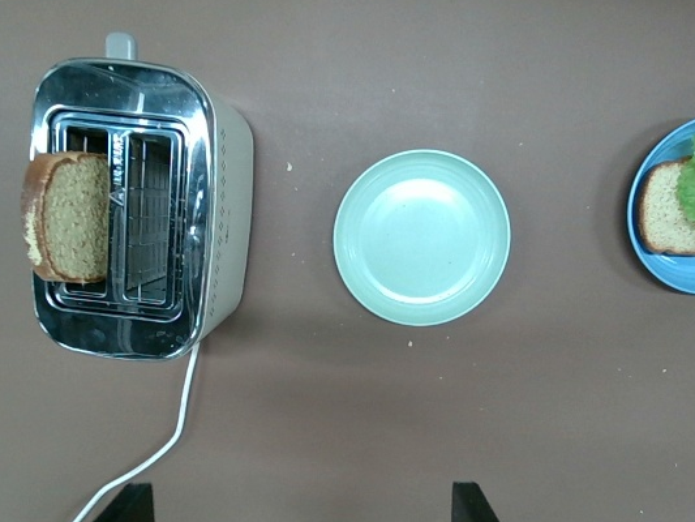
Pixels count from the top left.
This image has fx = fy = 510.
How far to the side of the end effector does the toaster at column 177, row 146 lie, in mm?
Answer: left 118 mm
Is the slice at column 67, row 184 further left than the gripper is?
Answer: yes
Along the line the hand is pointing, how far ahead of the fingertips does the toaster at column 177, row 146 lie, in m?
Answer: 0.26 m
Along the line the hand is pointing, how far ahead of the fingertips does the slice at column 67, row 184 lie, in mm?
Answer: 238 mm
